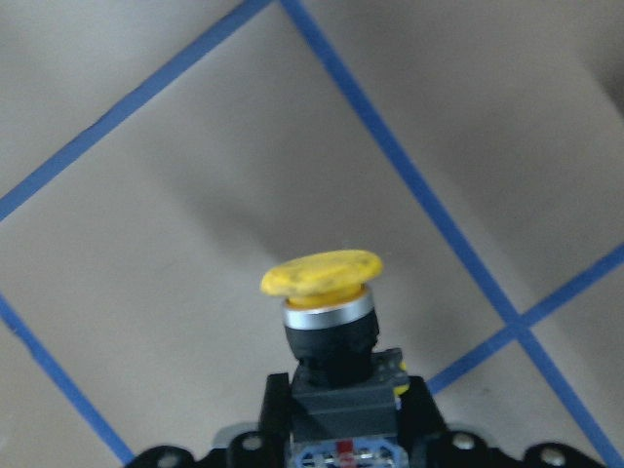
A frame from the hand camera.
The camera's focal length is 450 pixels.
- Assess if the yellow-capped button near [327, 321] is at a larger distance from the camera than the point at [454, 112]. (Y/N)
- N
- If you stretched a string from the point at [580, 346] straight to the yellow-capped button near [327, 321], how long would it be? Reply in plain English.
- Measured point to point, the point at [580, 346] and the yellow-capped button near [327, 321] are 20.1 centimetres apart.
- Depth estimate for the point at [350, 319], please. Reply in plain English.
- The point at [350, 319] lies at roughly 14.1 centimetres from the camera.
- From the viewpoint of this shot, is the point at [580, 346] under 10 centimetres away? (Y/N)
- N
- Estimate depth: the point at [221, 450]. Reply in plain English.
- Along the camera's viewing axis, the point at [221, 450] is 11.9 centimetres out.
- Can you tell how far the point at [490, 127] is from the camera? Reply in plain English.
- From the lens, the point at [490, 127] is about 25.0 centimetres away.
